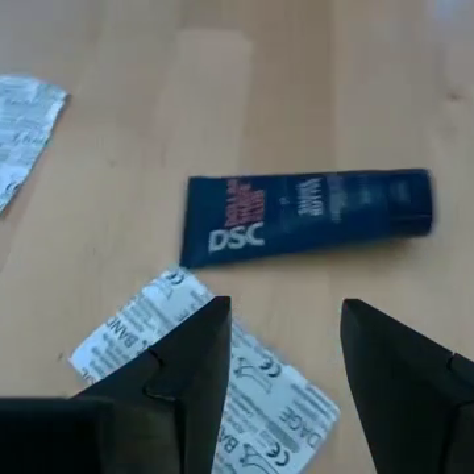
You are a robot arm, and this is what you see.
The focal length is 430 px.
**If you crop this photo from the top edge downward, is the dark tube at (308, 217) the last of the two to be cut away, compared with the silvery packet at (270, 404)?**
No.

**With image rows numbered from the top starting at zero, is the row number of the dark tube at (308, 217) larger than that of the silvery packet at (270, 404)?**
No.

